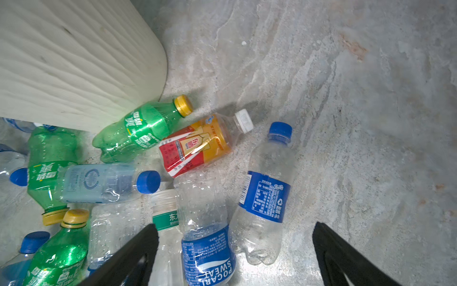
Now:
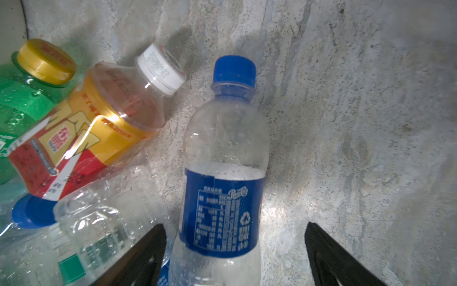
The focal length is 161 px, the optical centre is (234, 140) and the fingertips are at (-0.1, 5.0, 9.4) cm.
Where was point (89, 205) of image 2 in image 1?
[194, 180]
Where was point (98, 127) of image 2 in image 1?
[212, 142]
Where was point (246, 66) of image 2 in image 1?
[288, 128]
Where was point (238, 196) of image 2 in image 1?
[278, 188]
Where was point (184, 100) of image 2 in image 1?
[245, 137]
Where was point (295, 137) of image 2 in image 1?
[309, 171]
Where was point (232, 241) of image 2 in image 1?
[272, 211]
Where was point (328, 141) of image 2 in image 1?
[329, 178]
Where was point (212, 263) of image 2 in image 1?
[260, 220]
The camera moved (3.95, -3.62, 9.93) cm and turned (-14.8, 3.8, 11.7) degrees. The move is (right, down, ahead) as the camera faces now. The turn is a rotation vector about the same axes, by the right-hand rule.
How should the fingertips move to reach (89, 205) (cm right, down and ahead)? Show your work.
Match in image 1: (194, 180)
Lens distortion: small
Without the rotation = (194, 180) rotated by (14.8, -3.8, -11.7) degrees = (189, 146)
Disparity in x = 189 - 89 = 100 px
Pixels from centre = 189 - 234 = -45 px
Depth = (focal length * move right - pixels from centre * move ahead) / disparity = (161 * 3.95 - (-45) * 9.93) / 100 = (635.95 - (-446.85)) / 100 = 1082.8 / 100 = 10.8 cm
Right of the camera ~ -9.8 cm
Down from the camera ~ 4.1 cm
From the fingertips = (right, down, depth) - fingertips = (-9.8, 4.1, 10.8) - (-0.1, 5.0, 9.4) = (-9.7, -0.9, 1.4) cm
Between the fingers? no
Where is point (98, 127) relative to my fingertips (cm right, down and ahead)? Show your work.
Match in image 1: (212, 142)
Lens distortion: small
Without the rotation = (212, 142) rotated by (14.8, -3.8, -11.7) degrees = (197, 105)
Disparity in x = 197 - 98 = 99 px
Pixels from centre = 197 - 234 = -37 px
Depth = (focal length * move right - pixels from centre * move ahead) / disparity = (161 * 3.95 - (-37) * 9.93) / 99 = (635.95 - (-367.41)) / 99 = 1003.36 / 99 = 10.1 cm
Right of the camera = (x - centre x) * depth / focal length = (98 - 234) * 10.1 / 161 = -8.5 cm
Down from the camera = (y - centre y) * depth / focal length = (127 - 140) * 10.1 / 161 = -0.8 cm
From the fingertips = (right, down, depth) - fingertips = (-8.5, -0.8, 10.1) - (-0.1, 5.0, 9.4) = (-8.4, -5.8, 0.7) cm
Between the fingers? no
